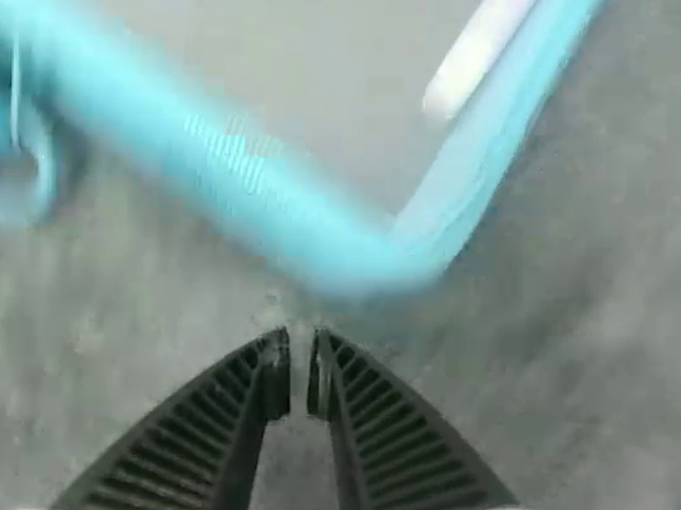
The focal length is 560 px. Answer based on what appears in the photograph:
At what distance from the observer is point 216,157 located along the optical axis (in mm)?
135

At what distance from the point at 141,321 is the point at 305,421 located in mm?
48

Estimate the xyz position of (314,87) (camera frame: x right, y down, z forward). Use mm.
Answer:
(-7, -46, 155)

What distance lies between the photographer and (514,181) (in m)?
0.166

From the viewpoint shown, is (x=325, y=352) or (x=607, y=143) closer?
(x=325, y=352)

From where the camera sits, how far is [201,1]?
0.150 meters

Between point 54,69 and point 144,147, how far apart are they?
1.09 inches

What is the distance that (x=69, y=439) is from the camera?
130mm

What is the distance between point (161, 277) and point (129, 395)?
2.9cm

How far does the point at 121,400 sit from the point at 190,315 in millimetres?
25

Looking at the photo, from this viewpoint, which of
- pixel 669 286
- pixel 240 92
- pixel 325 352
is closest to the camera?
pixel 325 352

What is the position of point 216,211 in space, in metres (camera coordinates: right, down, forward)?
(-0.032, -0.011, 0.145)

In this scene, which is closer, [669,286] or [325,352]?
[325,352]

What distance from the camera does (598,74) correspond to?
0.177m

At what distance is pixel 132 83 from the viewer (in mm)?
137

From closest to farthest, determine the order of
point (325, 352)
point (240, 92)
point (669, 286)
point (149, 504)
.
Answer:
point (149, 504), point (325, 352), point (240, 92), point (669, 286)

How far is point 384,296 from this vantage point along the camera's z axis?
15.3 cm

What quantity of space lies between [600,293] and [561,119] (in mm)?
54

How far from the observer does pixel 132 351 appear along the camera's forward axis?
0.136 m

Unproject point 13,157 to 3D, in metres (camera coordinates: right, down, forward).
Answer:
(-0.078, -0.023, 0.135)

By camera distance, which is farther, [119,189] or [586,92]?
[586,92]

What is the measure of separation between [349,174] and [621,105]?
0.092 meters

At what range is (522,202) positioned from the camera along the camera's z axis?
0.544ft
